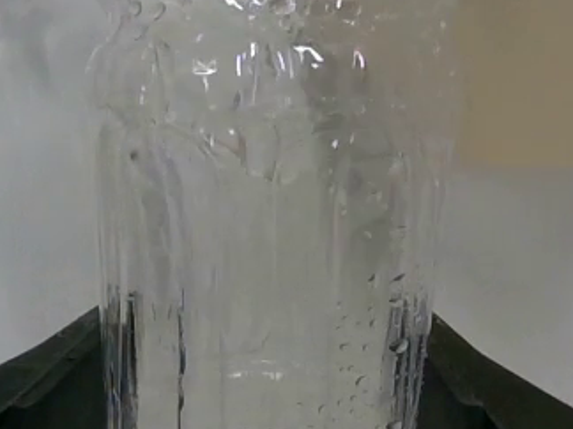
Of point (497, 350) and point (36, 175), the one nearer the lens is point (36, 175).
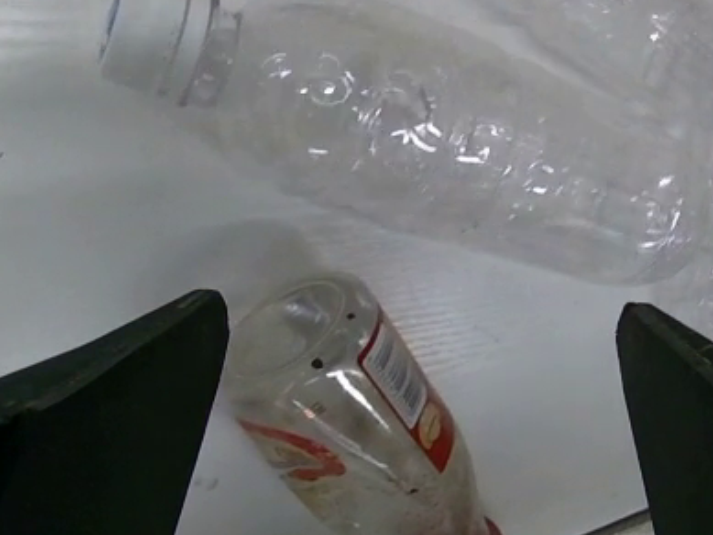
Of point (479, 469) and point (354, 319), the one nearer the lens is point (354, 319).
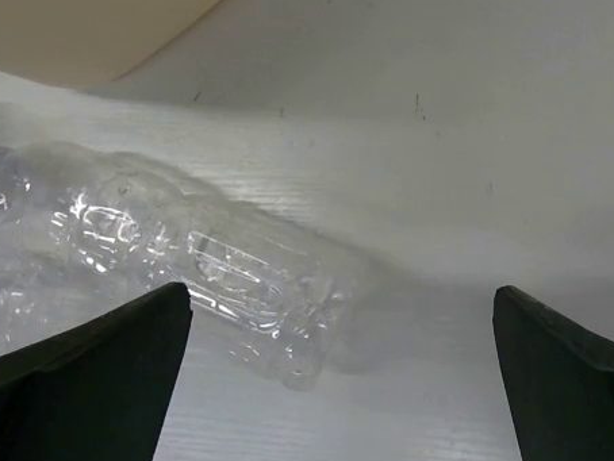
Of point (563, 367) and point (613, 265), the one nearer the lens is point (563, 367).
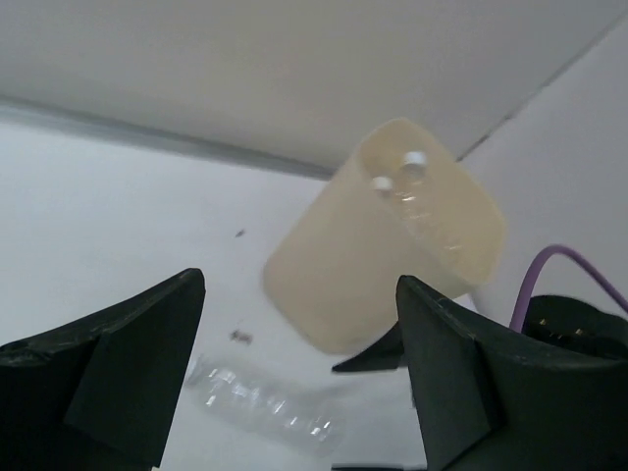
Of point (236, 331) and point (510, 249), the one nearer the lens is point (236, 331).
